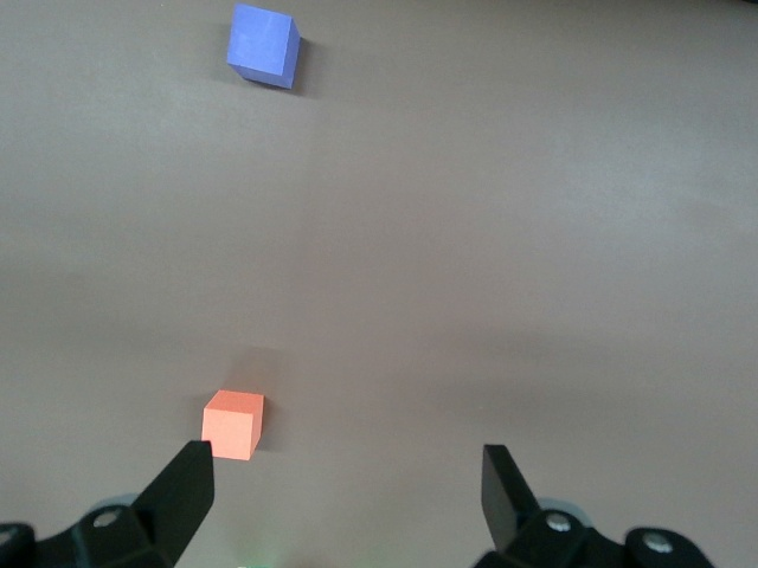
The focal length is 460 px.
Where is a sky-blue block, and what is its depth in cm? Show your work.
Pixel: (264, 40)
Edges: (230, 38), (297, 53)
Apparent size = √((297 − 230)² + (53 − 38)²) = 69 px
Real size ≈ 7.2 cm
Distance from the camera = focal length × real size / apparent size = 460 × 7.2 / 69 = 48.0 cm
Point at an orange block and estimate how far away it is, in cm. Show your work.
Pixel: (232, 414)
Edges: (228, 457), (235, 392)
Apparent size = √((235 − 228)² + (457 − 392)²) = 65 px
Real size ≈ 8.0 cm
Distance from the camera = focal length × real size / apparent size = 460 × 8.0 / 65 = 56.6 cm
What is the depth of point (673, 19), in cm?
54.2
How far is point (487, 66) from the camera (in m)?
0.55
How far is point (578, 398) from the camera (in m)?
0.63
